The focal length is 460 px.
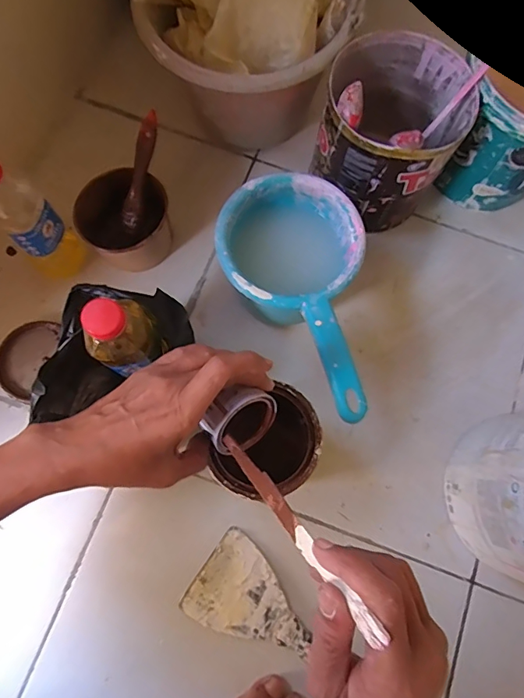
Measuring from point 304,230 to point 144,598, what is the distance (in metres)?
0.42

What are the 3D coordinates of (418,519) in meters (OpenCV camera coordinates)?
(0.173, 0.189, 0.507)

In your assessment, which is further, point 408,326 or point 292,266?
point 408,326

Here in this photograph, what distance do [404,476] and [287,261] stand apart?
0.27 meters

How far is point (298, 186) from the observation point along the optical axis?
47.0 cm

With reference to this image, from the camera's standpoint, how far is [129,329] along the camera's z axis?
15.12 inches

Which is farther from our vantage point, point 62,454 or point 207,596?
point 207,596

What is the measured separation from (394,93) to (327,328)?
1.070 ft

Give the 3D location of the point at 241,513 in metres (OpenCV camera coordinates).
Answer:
(-0.022, 0.179, 0.495)

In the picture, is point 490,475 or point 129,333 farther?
point 490,475

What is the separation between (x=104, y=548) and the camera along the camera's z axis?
49.0cm

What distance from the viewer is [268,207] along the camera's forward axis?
49.2cm

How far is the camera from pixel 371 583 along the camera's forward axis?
0.21 m

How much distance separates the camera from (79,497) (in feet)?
1.63

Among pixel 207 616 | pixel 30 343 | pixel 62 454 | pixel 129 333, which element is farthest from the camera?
pixel 30 343

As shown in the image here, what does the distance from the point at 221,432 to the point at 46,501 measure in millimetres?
280

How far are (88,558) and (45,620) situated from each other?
69 millimetres

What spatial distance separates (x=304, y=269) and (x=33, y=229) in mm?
273

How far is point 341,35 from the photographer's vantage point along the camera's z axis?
18.01 inches

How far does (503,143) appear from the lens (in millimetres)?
486

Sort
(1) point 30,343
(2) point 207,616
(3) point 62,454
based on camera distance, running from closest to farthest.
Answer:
(3) point 62,454 < (2) point 207,616 < (1) point 30,343

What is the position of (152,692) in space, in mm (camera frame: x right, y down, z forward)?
(-109, 343, 454)

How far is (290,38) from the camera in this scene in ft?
1.54
